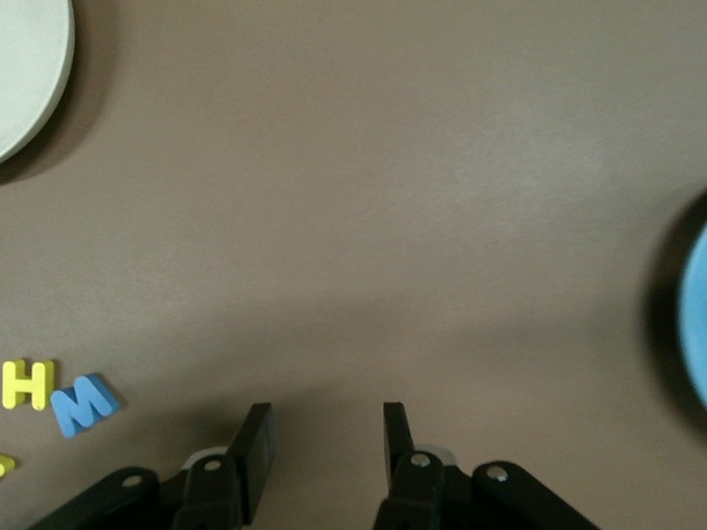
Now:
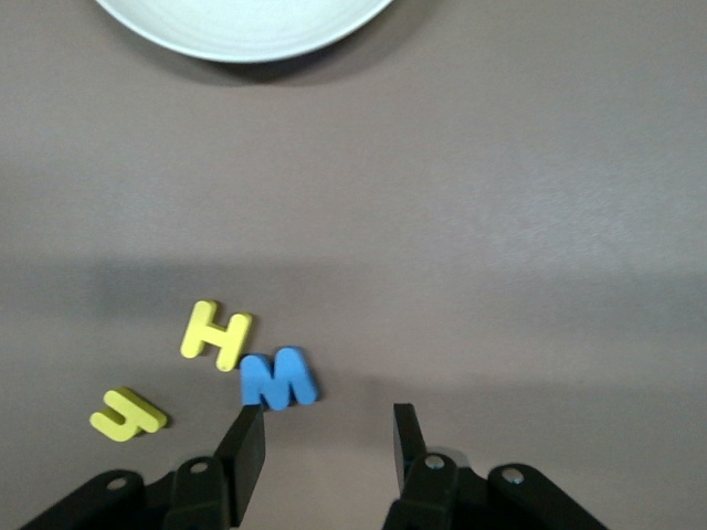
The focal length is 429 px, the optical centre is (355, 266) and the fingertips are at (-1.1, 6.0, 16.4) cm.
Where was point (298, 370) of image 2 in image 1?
[94, 390]
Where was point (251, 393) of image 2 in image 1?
[64, 420]
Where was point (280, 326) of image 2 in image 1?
[77, 362]
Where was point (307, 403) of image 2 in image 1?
[108, 414]
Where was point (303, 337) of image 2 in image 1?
[96, 366]
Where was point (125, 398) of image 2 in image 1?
out of view
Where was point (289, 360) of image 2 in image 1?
[85, 385]
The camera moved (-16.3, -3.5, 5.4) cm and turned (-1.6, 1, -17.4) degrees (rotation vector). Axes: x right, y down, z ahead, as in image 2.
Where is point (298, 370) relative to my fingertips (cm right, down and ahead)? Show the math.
Match in image 1: (94, 390)
Lens distortion: small
Corrected for the turn = (94, 390) rotated by (1.6, -1, 17.4) degrees = (61, 294)
Parallax in x = 61 - 298 = -237 px
Pixels from centre = 61 - 355 = -294 px
Depth = (focal length · move right - pixels from centre · move ahead) / parallax = (429 · (-16.3) - (-294) · 5.4) / (-237) = (-6992.7 - (-1587.6)) / (-237) = -5405.1 / (-237) = 22.8 cm
Right of the camera = (x - centre x) · depth / focal length = (298 - 355) · 22.8 / 429 = -3.0 cm
Down from the camera = (y - centre y) · depth / focal length = (370 - 266) · 22.8 / 429 = 5.5 cm
Offset = (right, down, depth) - fingertips = (-3.0, 5.5, 22.8) - (-1.1, 6.0, 16.4) = (-1.9, -0.5, 6.4) cm
Between the fingers? no
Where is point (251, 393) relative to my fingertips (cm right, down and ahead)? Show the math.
Match in image 1: (64, 420)
Lens distortion: small
Corrected for the turn = (64, 420) rotated by (1.6, -1, 17.4) degrees = (24, 313)
Parallax in x = 24 - 251 = -227 px
Pixels from centre = 24 - 355 = -331 px
Depth = (focal length · move right - pixels from centre · move ahead) / parallax = (429 · (-16.3) - (-331) · 5.4) / (-227) = (-6992.7 - (-1787.4)) / (-227) = -5205.3 / (-227) = 22.9 cm
Right of the camera = (x - centre x) · depth / focal length = (251 - 355) · 22.9 / 429 = -5.6 cm
Down from the camera = (y - centre y) · depth / focal length = (393 - 266) · 22.9 / 429 = 6.8 cm
Offset = (right, down, depth) - fingertips = (-5.6, 6.8, 22.9) - (-1.1, 6.0, 16.4) = (-4.5, 0.8, 6.5) cm
Between the fingers? no
